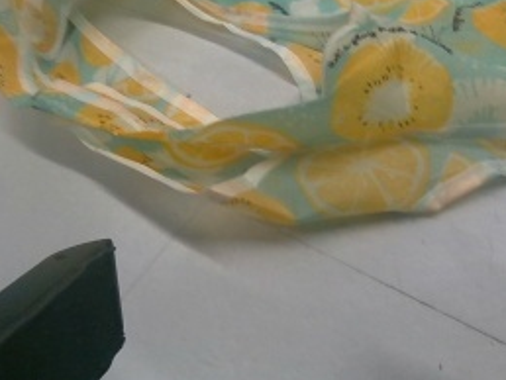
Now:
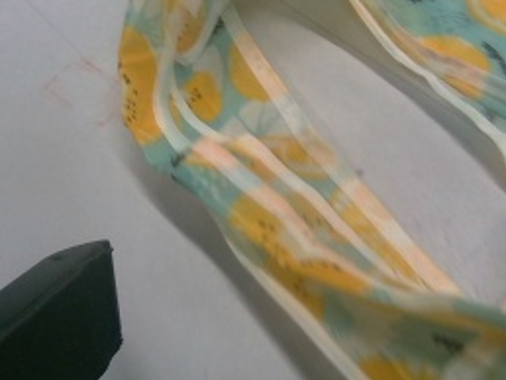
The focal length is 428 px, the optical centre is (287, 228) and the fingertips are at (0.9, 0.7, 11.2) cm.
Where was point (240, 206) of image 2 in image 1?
[83, 110]
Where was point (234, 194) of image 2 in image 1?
[78, 105]
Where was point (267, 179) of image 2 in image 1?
[109, 100]
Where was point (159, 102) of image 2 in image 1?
[24, 76]
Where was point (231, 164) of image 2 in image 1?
[78, 91]
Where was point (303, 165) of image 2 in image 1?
[141, 95]
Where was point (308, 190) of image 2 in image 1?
[145, 106]
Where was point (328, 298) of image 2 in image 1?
[162, 163]
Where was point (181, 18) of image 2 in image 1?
[30, 13]
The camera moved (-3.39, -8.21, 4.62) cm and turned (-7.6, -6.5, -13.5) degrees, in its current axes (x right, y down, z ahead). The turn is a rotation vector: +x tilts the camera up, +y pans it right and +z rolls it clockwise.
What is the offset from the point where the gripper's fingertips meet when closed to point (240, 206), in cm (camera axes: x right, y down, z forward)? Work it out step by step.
In image 1: (83, 110)
Lens distortion: small
With the camera's turn undone = (83, 110) rotated by (7.6, 6.5, 13.5) degrees = (170, 13)
Disparity in y = 13 − 206 = -193 px
Pixels from centre = 13 − 228 = -215 px
Depth = (focal length × move down − pixels from centre × move ahead) / disparity = (428 × (-8.21) − (-215) × 4.62) / (-193) = (-3513.88 − (-993.3)) / (-193) = -2520.58 / (-193) = 13.1 cm
Right of the camera = (x − centre x) × depth / focal length = (240 − 287) × 13.1 / 428 = -1.4 cm
Down from the camera = (y − centre y) × depth / focal length = (206 − 228) × 13.1 / 428 = -0.7 cm
Offset = (right, down, depth) − fingertips = (-1.4, -0.7, 13.1) − (0.9, 0.7, 11.2) = (-2.3, -1.4, 1.9) cm
Is that point where the fingertips would close? no
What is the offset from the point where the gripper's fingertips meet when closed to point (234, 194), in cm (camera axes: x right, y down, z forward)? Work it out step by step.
In image 1: (78, 105)
Lens distortion: small
With the camera's turn undone = (78, 105) rotated by (7.6, 6.5, 13.5) degrees = (166, 7)
Disparity in y = 7 − 194 = -187 px
Pixels from centre = 7 − 228 = -221 px
Depth = (focal length × move down − pixels from centre × move ahead) / disparity = (428 × (-8.21) − (-221) × 4.62) / (-187) = (-3513.88 − (-1021.02)) / (-187) = -2492.86 / (-187) = 13.3 cm
Right of the camera = (x − centre x) × depth / focal length = (234 − 287) × 13.3 / 428 = -1.6 cm
Down from the camera = (y − centre y) × depth / focal length = (194 − 228) × 13.3 / 428 = -1.1 cm
Offset = (right, down, depth) − fingertips = (-1.6, -1.1, 13.3) − (0.9, 0.7, 11.2) = (-2.5, -1.8, 2.1) cm
Is that point where the fingertips would close? no
